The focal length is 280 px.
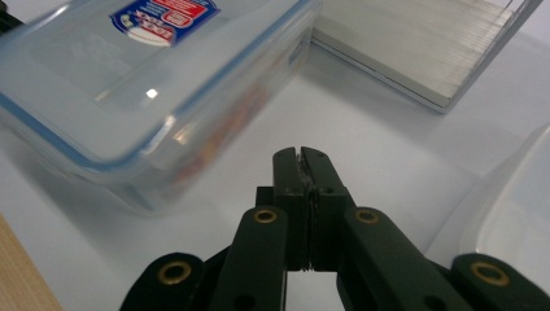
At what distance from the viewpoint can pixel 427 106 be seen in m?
0.225

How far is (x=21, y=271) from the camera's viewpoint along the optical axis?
162mm

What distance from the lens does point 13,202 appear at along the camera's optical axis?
0.182 m

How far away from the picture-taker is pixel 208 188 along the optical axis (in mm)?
190

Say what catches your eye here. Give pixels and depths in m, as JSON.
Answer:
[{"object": "blue-sealed lid", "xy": [135, 78], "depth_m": 0.149}]

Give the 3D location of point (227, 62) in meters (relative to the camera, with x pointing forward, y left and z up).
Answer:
(0.157, 0.026, 0.051)

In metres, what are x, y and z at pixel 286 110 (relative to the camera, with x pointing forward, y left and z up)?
(0.224, -0.009, 0.035)

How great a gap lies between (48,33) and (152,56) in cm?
6.6

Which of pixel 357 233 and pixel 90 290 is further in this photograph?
pixel 90 290

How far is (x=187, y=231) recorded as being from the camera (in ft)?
0.573

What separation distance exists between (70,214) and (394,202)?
210 mm

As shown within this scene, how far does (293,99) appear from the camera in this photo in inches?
9.09

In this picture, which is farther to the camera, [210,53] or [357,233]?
[210,53]

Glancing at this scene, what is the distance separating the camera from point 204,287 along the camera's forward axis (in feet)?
0.183

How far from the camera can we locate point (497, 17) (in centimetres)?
26.6

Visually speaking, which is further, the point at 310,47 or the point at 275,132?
the point at 310,47

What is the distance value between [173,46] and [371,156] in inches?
5.88

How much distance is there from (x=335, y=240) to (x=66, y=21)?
0.199 m
